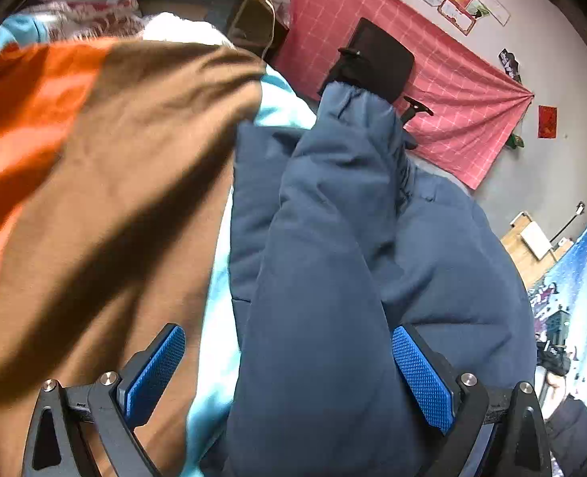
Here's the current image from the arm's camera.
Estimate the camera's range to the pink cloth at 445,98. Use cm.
Estimated at 124.7 centimetres.
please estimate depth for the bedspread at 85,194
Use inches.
It's about 4.5 inches away.
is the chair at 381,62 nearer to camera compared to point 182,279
Nope
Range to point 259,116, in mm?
208 millimetres from the camera.
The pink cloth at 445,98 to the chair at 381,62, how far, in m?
Approximately 0.572 metres.
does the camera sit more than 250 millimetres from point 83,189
Nope
